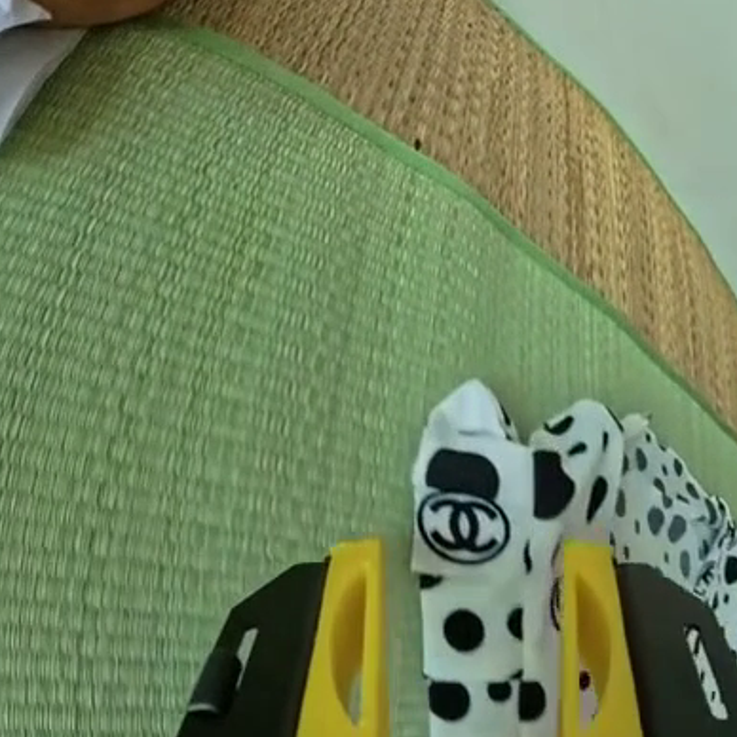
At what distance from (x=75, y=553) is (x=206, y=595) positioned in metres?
0.050

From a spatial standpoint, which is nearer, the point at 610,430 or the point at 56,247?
the point at 56,247

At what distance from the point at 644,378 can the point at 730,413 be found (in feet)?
0.946

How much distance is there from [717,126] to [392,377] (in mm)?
592

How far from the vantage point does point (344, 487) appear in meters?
0.230

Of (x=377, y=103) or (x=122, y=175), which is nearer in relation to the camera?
(x=122, y=175)

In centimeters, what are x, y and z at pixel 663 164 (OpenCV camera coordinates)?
(36.3, -29.6, 63.4)

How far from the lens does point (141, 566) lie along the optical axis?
170 mm

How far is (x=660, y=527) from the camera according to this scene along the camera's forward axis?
378 mm

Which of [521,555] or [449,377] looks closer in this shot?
[521,555]

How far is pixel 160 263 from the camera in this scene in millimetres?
216

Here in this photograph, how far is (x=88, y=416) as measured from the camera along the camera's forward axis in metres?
0.180

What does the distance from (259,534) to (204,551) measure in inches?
0.93

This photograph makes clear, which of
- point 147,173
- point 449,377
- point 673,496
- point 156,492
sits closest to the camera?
point 156,492

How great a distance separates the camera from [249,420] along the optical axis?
215 millimetres

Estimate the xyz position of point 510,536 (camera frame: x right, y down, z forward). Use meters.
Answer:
(0.063, 0.073, 0.223)

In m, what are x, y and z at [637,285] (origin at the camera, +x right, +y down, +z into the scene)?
(0.262, -0.098, 0.503)

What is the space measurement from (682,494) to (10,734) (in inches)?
19.61

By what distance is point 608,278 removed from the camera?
1.514 ft

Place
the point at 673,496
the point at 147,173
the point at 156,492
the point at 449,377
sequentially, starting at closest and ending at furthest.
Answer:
the point at 156,492 → the point at 147,173 → the point at 449,377 → the point at 673,496

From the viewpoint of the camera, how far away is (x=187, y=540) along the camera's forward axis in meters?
0.183

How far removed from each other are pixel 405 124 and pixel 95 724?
358mm

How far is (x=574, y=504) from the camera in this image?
0.806 feet
